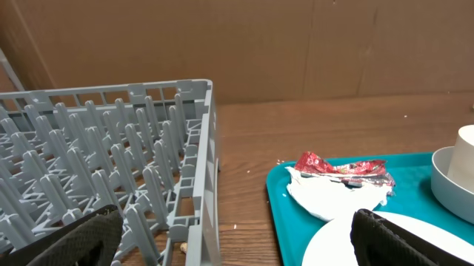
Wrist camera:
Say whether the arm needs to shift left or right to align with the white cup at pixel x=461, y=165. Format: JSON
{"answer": "right"}
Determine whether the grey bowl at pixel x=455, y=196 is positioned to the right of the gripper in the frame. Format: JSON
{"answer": true}
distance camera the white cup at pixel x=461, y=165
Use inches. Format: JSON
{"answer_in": 10.7}
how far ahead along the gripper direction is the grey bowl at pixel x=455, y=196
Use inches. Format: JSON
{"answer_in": 5.6}
